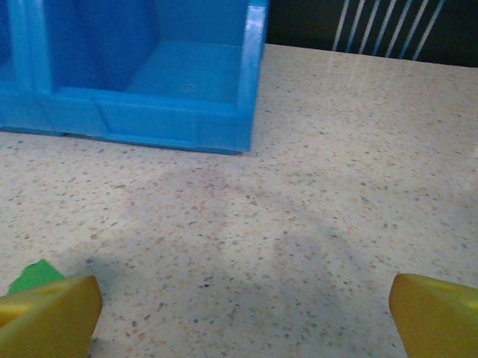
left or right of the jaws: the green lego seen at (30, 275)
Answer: left
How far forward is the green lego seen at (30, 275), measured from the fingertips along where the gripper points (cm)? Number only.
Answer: 3.7
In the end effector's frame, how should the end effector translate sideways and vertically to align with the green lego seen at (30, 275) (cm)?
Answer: left 10.3, down 3.1
